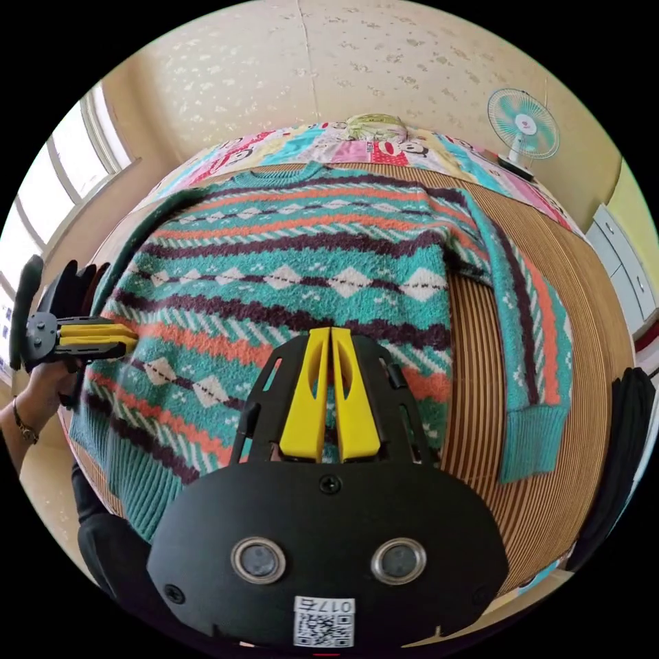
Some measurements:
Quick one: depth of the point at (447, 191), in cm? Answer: About 29.4 centimeters
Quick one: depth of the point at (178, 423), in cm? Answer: About 17.4 centimeters
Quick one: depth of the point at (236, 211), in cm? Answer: About 33.0 centimeters
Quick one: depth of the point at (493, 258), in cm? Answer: About 21.1 centimeters
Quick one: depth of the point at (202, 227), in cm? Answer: About 32.4 centimeters
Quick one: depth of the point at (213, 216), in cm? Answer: About 33.9 centimeters
